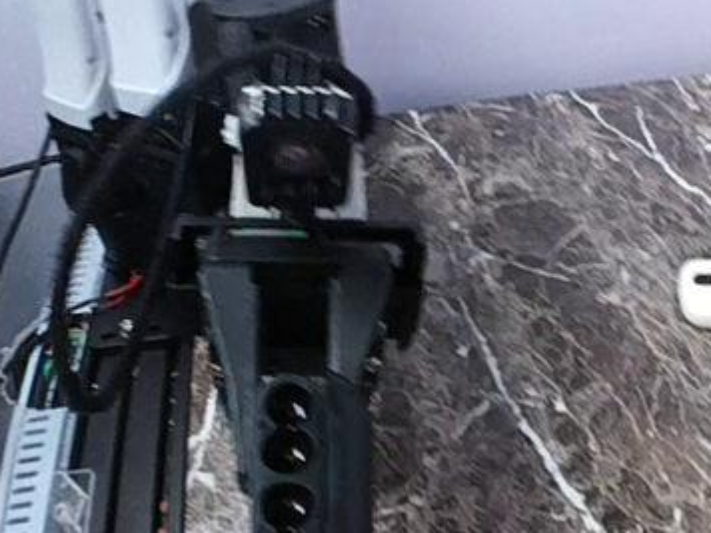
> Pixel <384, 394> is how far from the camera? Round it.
roughly 16 inches
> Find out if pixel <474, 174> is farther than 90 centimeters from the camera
no
